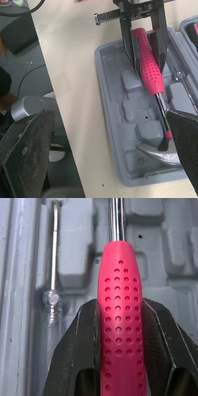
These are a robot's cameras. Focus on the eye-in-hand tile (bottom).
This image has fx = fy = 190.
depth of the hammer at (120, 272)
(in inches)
From the lens, the hammer at (120, 272) is about 3.5 in away.
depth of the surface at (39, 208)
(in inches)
From the lens, the surface at (39, 208) is about 4.2 in away.
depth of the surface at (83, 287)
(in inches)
From the lens, the surface at (83, 287) is about 4.1 in away.
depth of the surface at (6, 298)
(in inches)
From the lens, the surface at (6, 298) is about 3.7 in away.
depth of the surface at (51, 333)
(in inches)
From the lens, the surface at (51, 333) is about 3.8 in away.
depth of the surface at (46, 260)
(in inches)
From the lens, the surface at (46, 260) is about 4.0 in away.
